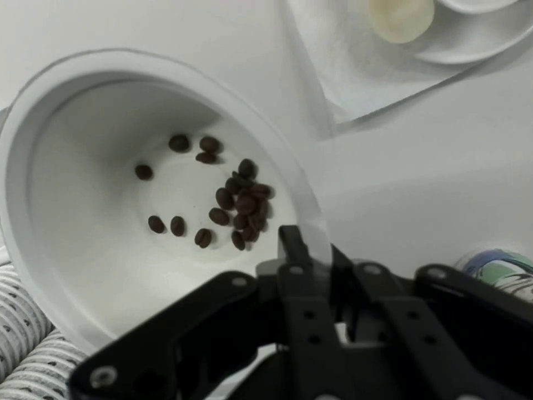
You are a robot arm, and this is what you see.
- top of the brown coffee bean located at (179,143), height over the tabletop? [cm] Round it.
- Approximately 15 cm.
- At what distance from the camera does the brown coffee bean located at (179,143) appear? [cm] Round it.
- Approximately 20 cm.
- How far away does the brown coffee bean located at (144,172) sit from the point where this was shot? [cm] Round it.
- Approximately 22 cm.
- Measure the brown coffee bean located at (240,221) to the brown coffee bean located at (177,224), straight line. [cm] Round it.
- Approximately 4 cm.
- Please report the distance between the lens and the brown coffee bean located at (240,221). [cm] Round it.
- Approximately 21 cm.
